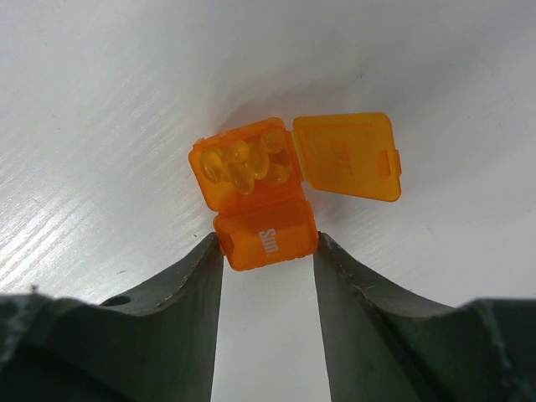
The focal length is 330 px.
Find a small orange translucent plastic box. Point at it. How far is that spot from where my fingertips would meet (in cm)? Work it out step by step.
Where the fingertips would meet: pixel (269, 240), depth ≈ 14.9 cm
Small orange translucent plastic box: pixel (249, 167), depth ≈ 12.1 cm
Ahead = object depth - fingertip depth = 12.1 - 14.9 = -2.8 cm
Right of the fingertips ≈ -0.7 cm
Down from the fingertips ≈ -3.0 cm
Total distance = sqrt(ahead^2 + right^2 + down^2) = sqrt((-2.8)^2 + (-0.7)^2 + (-3.0)^2) = 4.2 cm
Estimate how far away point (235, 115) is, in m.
0.139
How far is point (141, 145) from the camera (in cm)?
14.4
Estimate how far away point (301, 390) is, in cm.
20.4
